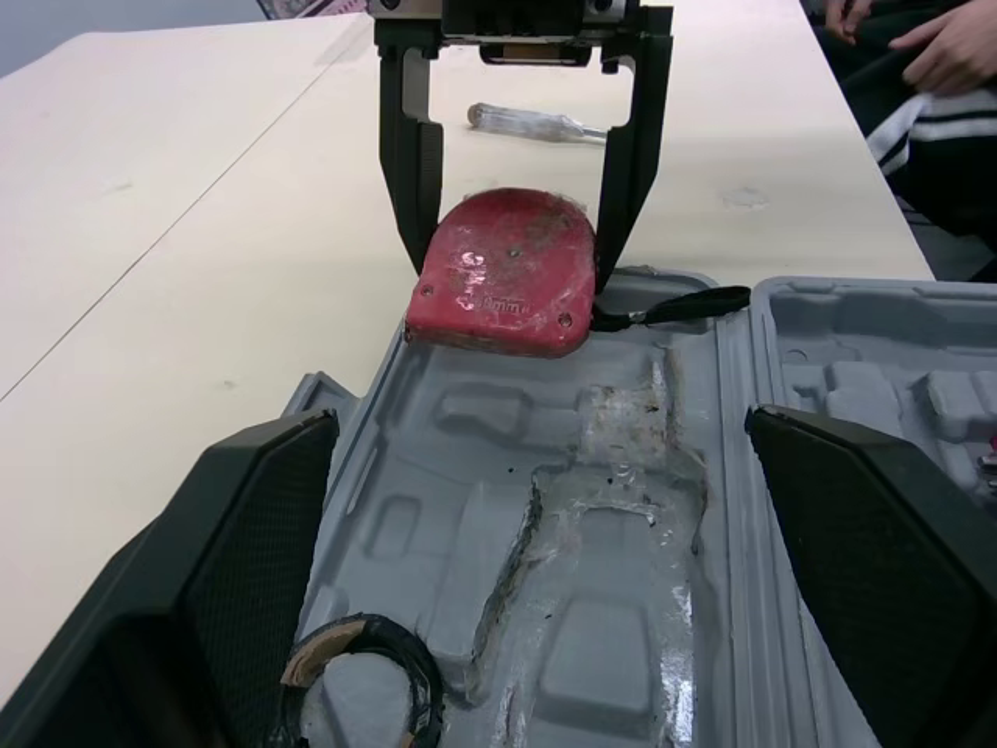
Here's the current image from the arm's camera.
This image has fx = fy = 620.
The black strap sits 223 mm from the camera.
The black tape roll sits 162 mm from the camera.
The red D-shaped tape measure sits 196 mm from the camera.
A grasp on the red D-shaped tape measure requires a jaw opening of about 56 mm.
